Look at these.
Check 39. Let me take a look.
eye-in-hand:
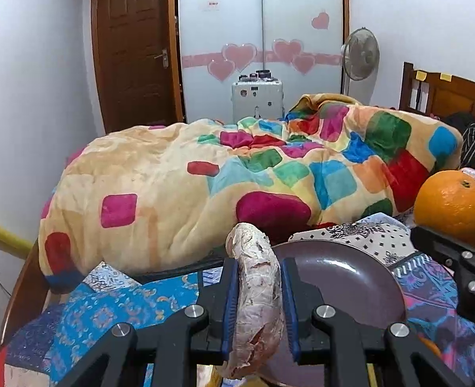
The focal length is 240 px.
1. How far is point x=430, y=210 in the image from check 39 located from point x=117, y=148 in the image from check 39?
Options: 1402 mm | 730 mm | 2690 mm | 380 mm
730 mm
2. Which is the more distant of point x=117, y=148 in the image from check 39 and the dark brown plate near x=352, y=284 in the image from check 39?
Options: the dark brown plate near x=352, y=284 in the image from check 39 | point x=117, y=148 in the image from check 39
point x=117, y=148 in the image from check 39
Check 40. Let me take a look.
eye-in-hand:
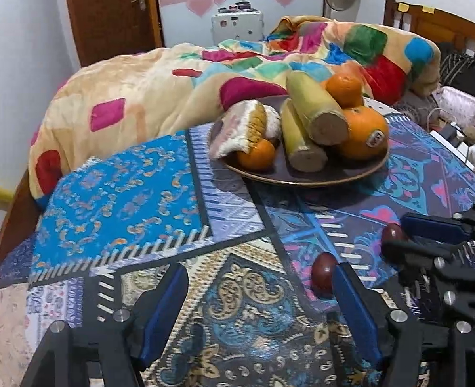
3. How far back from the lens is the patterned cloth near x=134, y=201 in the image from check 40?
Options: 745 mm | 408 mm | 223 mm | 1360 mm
223 mm
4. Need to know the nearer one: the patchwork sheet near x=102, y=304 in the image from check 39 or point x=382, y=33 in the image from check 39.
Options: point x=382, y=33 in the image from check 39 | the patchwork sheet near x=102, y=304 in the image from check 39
the patchwork sheet near x=102, y=304 in the image from check 39
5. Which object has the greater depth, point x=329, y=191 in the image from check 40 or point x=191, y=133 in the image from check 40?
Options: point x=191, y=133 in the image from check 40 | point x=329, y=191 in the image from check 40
point x=191, y=133 in the image from check 40
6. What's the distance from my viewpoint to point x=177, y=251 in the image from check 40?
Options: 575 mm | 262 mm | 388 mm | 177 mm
177 mm
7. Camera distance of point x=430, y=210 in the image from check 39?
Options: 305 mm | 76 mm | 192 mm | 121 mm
121 mm
